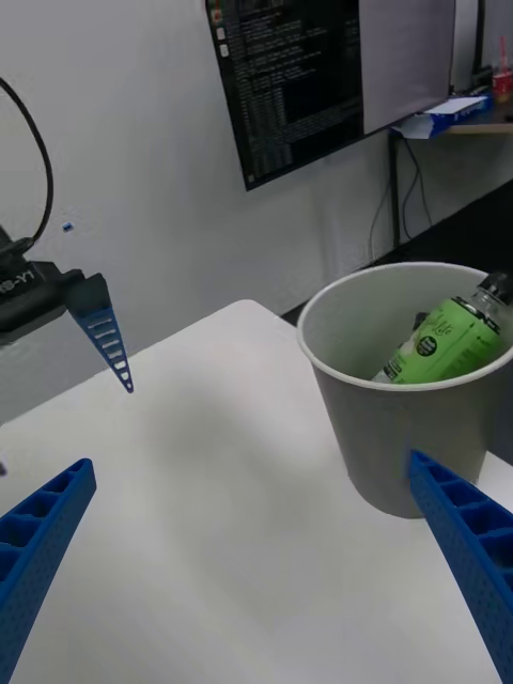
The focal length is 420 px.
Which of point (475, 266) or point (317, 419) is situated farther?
point (475, 266)

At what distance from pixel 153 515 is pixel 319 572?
23.4 cm

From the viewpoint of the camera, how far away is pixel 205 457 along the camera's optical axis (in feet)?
2.040

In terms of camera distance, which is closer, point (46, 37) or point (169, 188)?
point (46, 37)

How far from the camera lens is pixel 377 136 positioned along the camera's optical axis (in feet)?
6.687

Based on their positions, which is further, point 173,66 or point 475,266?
point 475,266

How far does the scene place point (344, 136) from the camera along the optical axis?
156.8cm

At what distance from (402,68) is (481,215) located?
1.287m

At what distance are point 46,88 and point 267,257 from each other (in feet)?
3.496

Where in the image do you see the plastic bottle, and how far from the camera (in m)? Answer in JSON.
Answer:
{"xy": [450, 340], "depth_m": 0.375}

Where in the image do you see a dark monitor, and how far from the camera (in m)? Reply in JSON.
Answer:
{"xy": [310, 75], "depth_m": 1.386}

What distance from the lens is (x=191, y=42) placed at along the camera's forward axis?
4.846 ft

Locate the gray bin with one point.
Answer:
[406,449]

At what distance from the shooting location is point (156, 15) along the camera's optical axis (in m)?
1.392

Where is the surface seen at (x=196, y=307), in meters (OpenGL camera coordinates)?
(-0.253, 0.171, -1.888)

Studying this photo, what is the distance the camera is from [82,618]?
0.469m

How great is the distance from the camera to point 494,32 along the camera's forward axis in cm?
202.5

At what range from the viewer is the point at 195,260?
1.795 metres

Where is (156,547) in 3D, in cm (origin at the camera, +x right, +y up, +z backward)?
(-12.0, -25.3, -52.2)

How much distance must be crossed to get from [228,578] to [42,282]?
0.370 m
